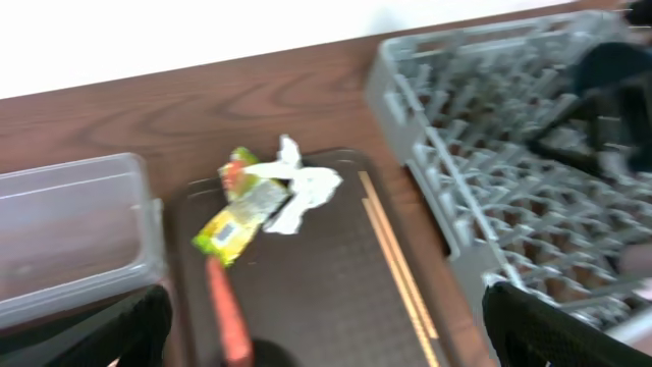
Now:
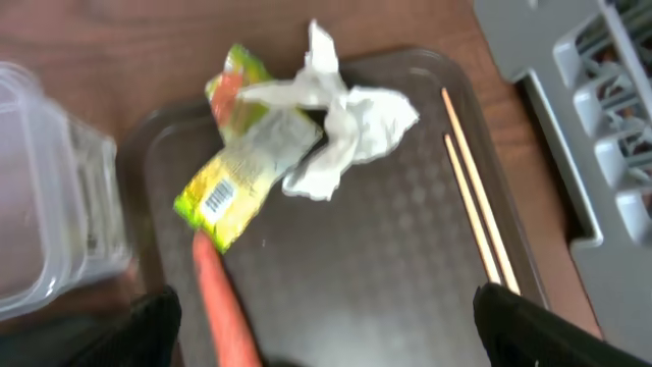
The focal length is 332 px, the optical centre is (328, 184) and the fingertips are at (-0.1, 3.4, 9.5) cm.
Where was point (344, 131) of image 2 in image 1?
[302, 191]
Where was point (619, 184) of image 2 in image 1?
[455, 215]
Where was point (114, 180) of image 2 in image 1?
[161, 223]
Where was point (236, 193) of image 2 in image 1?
[237, 229]
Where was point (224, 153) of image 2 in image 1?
[230, 207]
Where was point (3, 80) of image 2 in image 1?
[126, 159]
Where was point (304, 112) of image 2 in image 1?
[278, 182]
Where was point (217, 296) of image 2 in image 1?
[223, 293]
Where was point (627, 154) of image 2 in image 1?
[455, 198]
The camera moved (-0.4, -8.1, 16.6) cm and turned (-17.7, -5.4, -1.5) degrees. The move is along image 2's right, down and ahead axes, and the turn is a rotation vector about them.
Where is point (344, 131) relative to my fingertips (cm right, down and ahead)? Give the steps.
In image 1: (302, 191)
Lens distortion: small
Without the rotation = (302, 191) rotated by (17.7, 5.4, 1.5) degrees = (334, 85)
Disparity in y = 85 − 131 = -46 px
Pixels from centre = 85 − 184 = -99 px
Depth = (focal length × move down − pixels from centre × move ahead) / disparity = (332 × (-8.1) − (-99) × 16.6) / (-46) = (-2689.2 − (-1643.4)) / (-46) = -1045.8 / (-46) = 22.7 cm
Right of the camera = (x − centre x) × depth / focal length = (344 − 328) × 22.7 / 332 = 1.1 cm
Down from the camera = (y − centre y) × depth / focal length = (131 − 184) × 22.7 / 332 = -3.6 cm
From the fingertips = (right, down, depth) − fingertips = (1.1, -3.6, 22.7) − (-0.1, 3.4, 9.5) = (1.2, -7.0, 13.2) cm
Between the fingers? no
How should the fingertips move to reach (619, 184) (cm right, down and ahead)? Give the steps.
In image 1: (455, 215)
Lens distortion: small
Without the rotation = (455, 215) rotated by (17.7, 5.4, 1.5) degrees = (496, 114)
Disparity in x = 496 − 619 = -123 px
Pixels from centre = 496 − 328 = 168 px
Depth = (focal length × move right − pixels from centre × move ahead) / disparity = (332 × (-0.4) − 168 × 16.6) / (-123) = (-132.8 − 2788.8) / (-123) = -2921.6 / (-123) = 23.8 cm
Right of the camera ≈ 21.2 cm
Down from the camera ≈ 0.0 cm
From the fingertips = (right, down, depth) − fingertips = (21.2, 0.0, 23.8) − (-0.1, 3.4, 9.5) = (21.3, -3.4, 14.3) cm
Between the fingers? no
